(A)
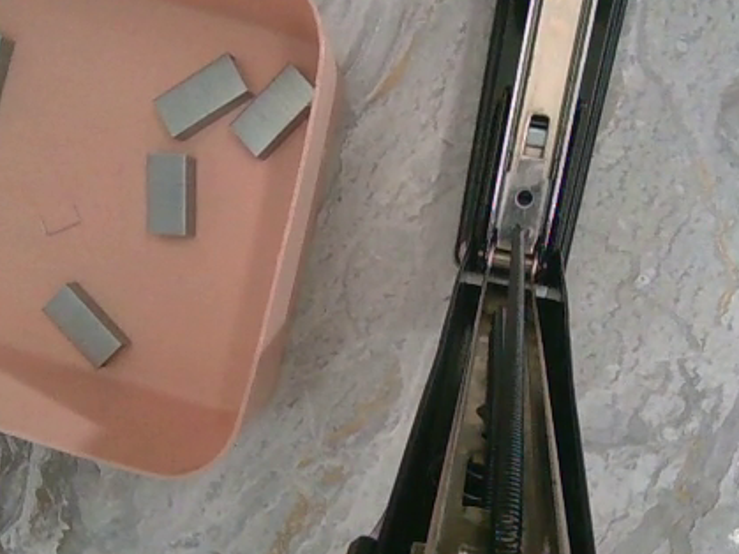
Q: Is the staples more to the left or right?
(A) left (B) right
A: (A)
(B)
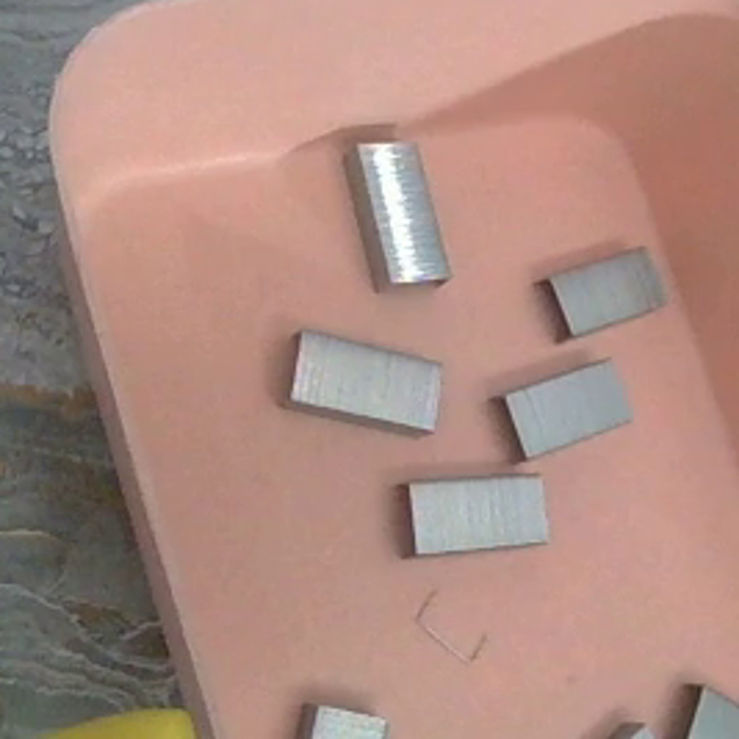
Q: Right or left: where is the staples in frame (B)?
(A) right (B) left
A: (A)
